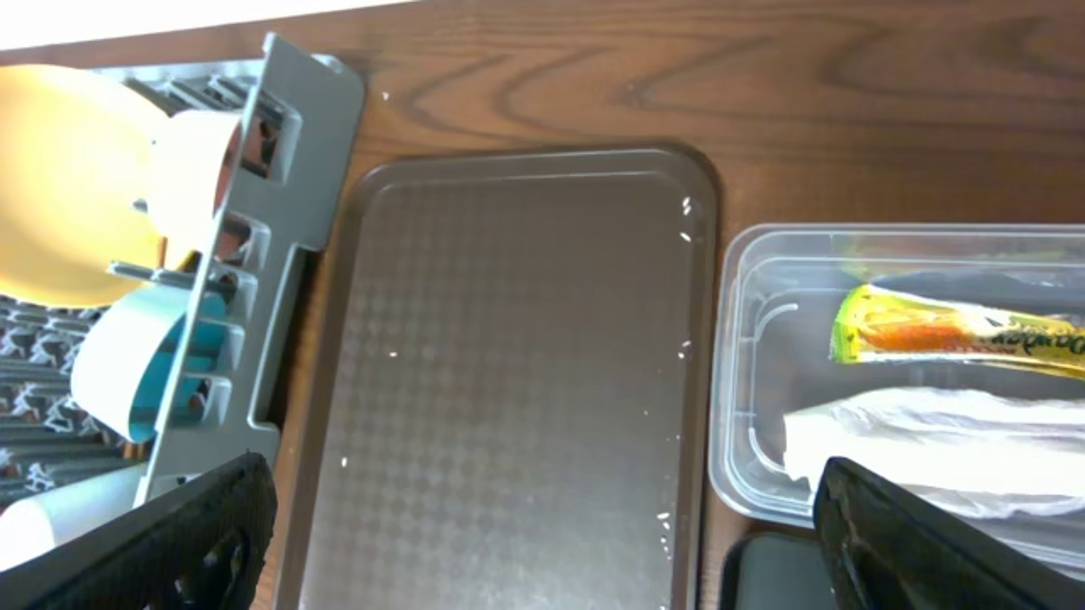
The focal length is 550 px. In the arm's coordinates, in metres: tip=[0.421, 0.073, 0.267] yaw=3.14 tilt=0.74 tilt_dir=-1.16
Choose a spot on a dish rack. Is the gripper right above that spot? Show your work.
Dish rack: at (295, 94)
Spot straight below the gripper: (686, 456)
Gap right in the image: about -0.271 m
Gap up in the image: about 0.267 m
Image right, in the arm's axes = (cos(yaw), sin(yaw)) = (cos(3.14), sin(3.14)) = (-1.000, 0.002)
Image up, in the arm's axes = (-sin(yaw), cos(yaw)) = (-0.002, -1.000)
Move = gap right * image right + gap up * image up = -0.271 * (-1.000, 0.002) + 0.267 * (-0.002, -1.000) = (0.270, -0.268) m
Goal = tip + move = (0.421, 0.073) + (0.270, -0.268) = (0.691, -0.195) m
Length of the move = sqrt(0.270^2 + (-0.268)^2) = 0.380 m
Lined up (within 0.02 m)? 0.380 >= 0.02, so no
